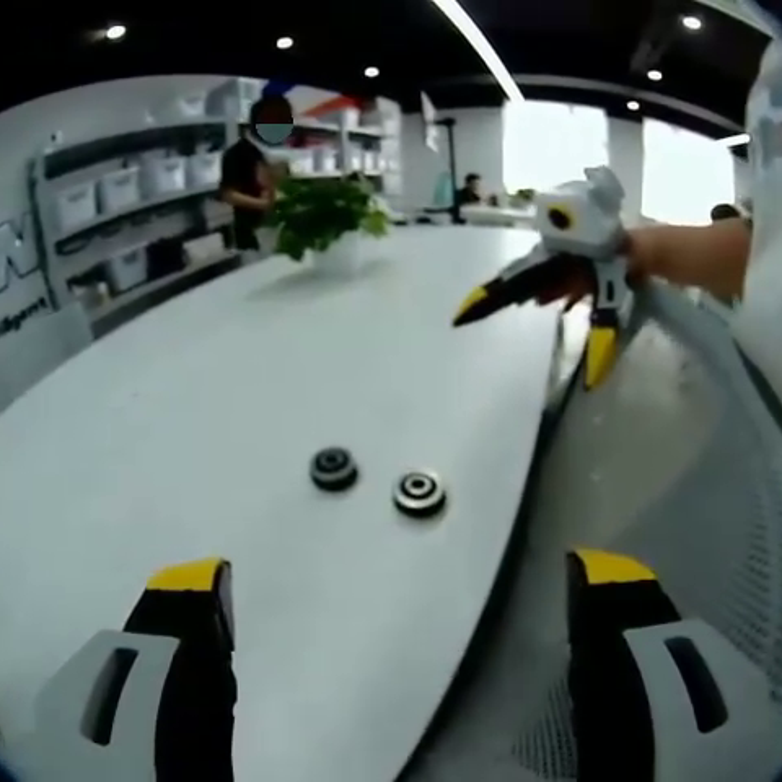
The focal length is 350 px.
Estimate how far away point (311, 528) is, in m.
0.27
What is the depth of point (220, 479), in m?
0.32
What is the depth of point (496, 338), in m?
0.53
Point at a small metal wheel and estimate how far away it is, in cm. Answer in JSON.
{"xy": [333, 471], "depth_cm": 29.7}
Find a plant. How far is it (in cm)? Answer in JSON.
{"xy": [313, 212], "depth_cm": 77.6}
